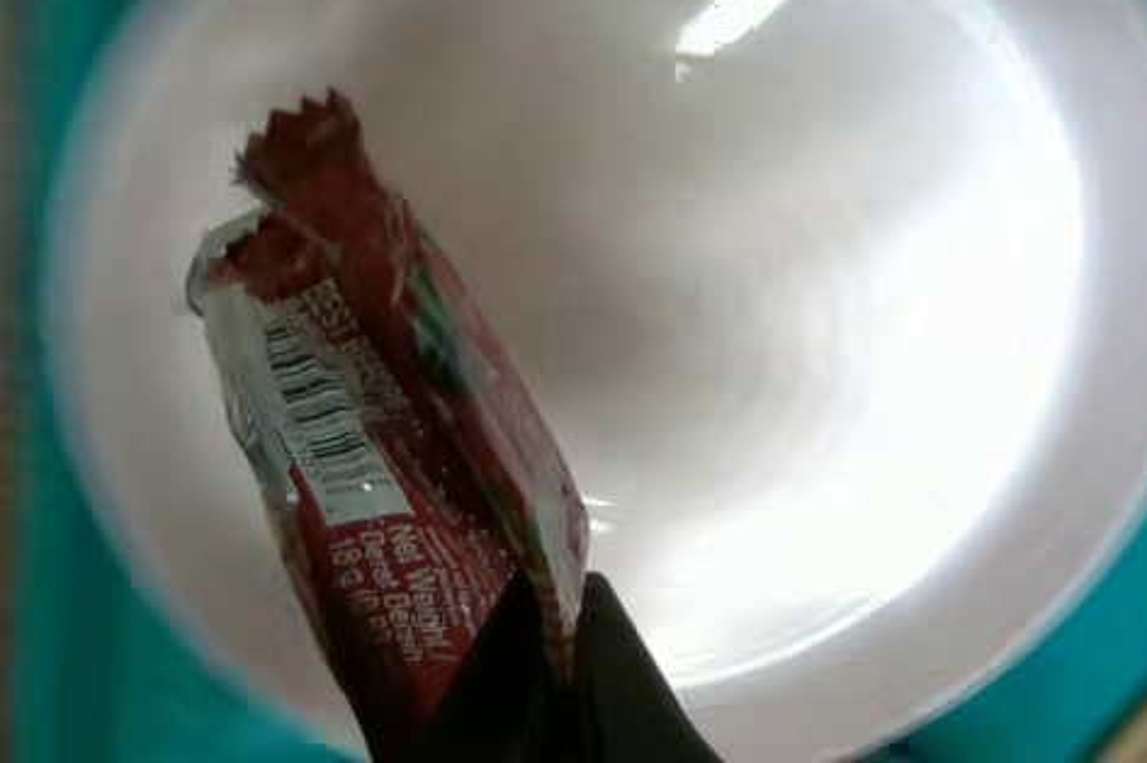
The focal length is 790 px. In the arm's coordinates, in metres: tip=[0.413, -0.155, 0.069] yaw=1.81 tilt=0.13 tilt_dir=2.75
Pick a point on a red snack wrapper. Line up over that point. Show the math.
Red snack wrapper: at (421, 496)
Where the gripper would land: (531, 387)
Gap right in the picture ≈ -0.015 m
Gap up in the picture ≈ 0.014 m (as if seen from straight overhead; perspective puts the point's pixel below the landing spot)
Picture right, in the arm's axes = (cos(yaw), sin(yaw)) = (cos(1.81), sin(1.81)) = (-0.237, 0.972)
Picture up, in the arm's axes = (-sin(yaw), cos(yaw)) = (-0.972, -0.237)
Move = gap right × picture right + gap up × picture up = -0.015 × (-0.237, 0.972) + 0.014 × (-0.972, -0.237) = (-0.010, -0.018) m
Goal = tip + move = (0.413, -0.155) + (-0.010, -0.018) = (0.403, -0.173) m
Distance to move = √((-0.010)² + (-0.018)²) = 0.021 m
Already lined up (within 0.02 m)? 0.021 ≥ 0.02, so no
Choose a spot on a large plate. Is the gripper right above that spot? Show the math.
Large plate: at (788, 139)
Where the gripper would land: (531, 387)
Gap right in the picture ≈ 0.045 m
Gap up in the picture ≈ 0.049 m
Picture right, in the arm's axes = (cos(yaw), sin(yaw)) = (cos(1.81), sin(1.81)) = (-0.237, 0.972)
Picture up, in the arm's axes = (-sin(yaw), cos(yaw)) = (-0.972, -0.237)
Move = gap right × picture right + gap up × picture up = 0.045 × (-0.237, 0.972) + 0.049 × (-0.972, -0.237) = (-0.058, 0.032) m
Goal = tip + move = (0.413, -0.155) + (-0.058, 0.032) = (0.355, -0.123) m
Distance to move = √((-0.058)² + 0.032²) = 0.066 m
Lined up (within 0.02 m)? 0.066 ≥ 0.02, so no
